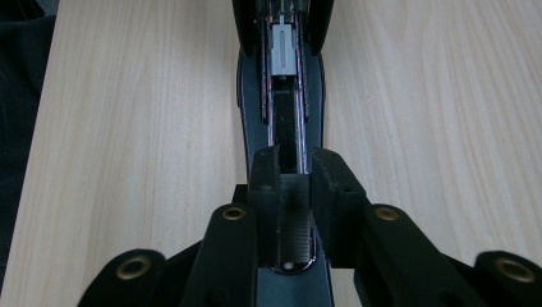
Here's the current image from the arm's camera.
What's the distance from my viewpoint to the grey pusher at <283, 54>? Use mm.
138 mm.

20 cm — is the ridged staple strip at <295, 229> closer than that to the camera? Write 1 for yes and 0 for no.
1

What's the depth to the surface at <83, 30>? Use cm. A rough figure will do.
19 cm.

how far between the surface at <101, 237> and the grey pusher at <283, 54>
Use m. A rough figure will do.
0.14 m.

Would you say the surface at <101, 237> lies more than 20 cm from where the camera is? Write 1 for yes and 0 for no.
0

